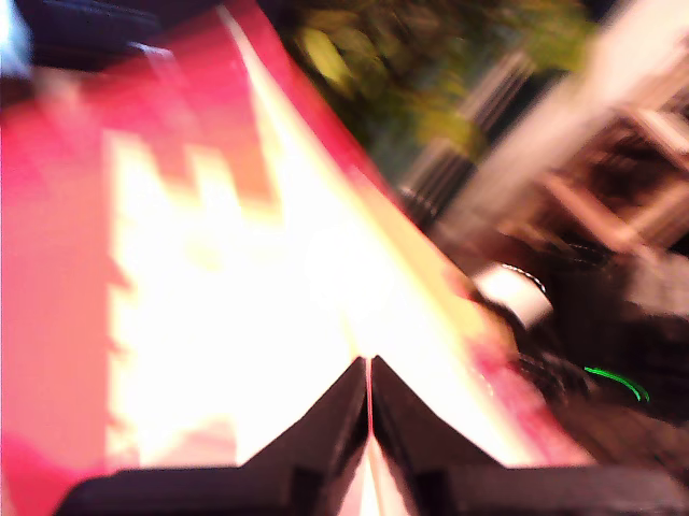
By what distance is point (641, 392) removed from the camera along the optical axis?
333mm

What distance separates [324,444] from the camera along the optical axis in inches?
3.38

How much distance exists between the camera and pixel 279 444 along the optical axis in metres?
0.087

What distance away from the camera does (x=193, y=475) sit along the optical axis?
0.058 metres

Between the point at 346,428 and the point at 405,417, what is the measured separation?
0.012 meters

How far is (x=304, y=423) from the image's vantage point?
3.71 inches

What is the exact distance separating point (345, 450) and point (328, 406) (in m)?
0.013

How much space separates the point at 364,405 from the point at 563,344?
11.31 inches

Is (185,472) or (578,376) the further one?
(578,376)

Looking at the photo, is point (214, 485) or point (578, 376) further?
point (578, 376)

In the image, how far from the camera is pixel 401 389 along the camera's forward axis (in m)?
0.108

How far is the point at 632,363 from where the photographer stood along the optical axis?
1.105 ft

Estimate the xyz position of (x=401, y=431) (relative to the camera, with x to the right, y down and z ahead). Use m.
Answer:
(0.008, 0.030, 0.090)

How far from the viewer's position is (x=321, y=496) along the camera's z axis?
0.233 feet

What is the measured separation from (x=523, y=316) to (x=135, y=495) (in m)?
0.334

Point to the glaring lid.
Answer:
(215, 269)

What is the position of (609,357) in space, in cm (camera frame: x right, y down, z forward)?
(17.6, 6.3, 34.1)

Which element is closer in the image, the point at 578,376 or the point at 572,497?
the point at 572,497
